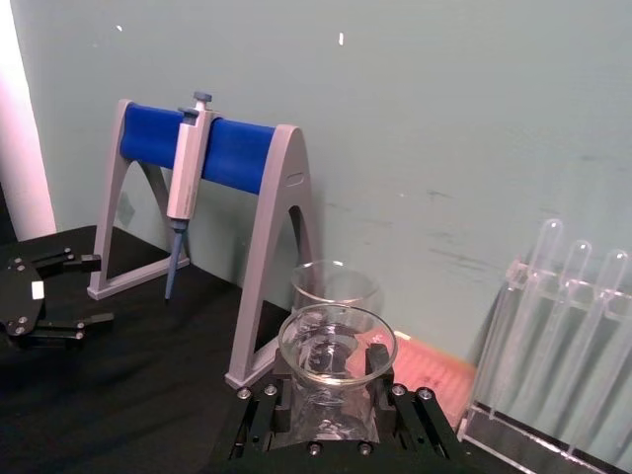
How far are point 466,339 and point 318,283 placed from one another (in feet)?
0.57

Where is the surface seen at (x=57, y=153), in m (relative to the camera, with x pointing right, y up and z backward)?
(-0.587, 0.192, -0.884)

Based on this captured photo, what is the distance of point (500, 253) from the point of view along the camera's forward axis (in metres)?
0.37

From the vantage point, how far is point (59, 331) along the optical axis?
1.060ft

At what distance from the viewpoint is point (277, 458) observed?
10.0cm

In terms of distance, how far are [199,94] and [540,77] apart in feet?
1.04

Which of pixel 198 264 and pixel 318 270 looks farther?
pixel 198 264

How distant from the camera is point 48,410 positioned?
0.37 m

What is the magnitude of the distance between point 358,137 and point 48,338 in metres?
0.35

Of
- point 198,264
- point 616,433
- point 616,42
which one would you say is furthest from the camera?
point 198,264

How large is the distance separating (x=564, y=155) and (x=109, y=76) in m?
0.70

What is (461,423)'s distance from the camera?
1.225ft

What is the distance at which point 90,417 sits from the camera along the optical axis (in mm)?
366

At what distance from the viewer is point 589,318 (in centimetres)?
33.9

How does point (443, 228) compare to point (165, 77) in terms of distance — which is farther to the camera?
point (165, 77)

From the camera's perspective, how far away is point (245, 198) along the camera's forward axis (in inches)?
22.21

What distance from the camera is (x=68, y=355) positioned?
1.444ft

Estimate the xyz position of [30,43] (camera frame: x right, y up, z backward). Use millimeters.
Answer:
(-596, 407, -812)

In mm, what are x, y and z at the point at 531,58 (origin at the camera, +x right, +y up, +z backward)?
(178, 146, -315)

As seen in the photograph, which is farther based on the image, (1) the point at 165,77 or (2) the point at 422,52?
(1) the point at 165,77

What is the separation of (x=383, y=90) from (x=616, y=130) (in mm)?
201

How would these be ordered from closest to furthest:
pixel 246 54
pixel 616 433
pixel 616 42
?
pixel 616 42, pixel 616 433, pixel 246 54

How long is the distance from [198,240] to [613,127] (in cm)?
56.0
